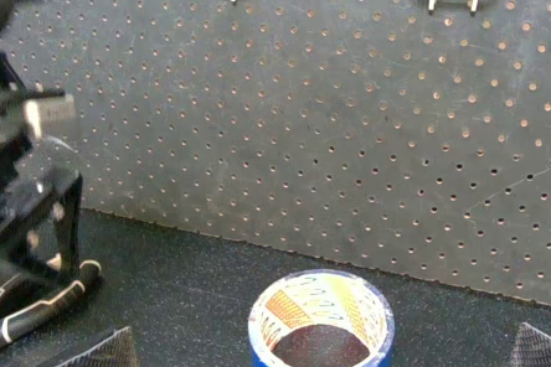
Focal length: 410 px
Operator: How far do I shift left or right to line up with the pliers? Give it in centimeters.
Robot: left: 22.7
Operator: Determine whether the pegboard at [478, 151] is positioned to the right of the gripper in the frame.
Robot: Yes
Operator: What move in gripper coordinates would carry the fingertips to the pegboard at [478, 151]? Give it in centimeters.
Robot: right: 11.3, down: 3.6, forward: 22.4
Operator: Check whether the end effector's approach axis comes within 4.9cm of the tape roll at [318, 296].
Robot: No
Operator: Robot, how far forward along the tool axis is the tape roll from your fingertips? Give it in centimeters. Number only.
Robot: 13.7
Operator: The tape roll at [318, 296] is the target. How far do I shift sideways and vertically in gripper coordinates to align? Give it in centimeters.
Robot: left: 0.8, down: 10.7
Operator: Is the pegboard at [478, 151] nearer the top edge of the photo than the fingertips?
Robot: Yes
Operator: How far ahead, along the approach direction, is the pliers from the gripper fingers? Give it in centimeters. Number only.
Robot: 12.9
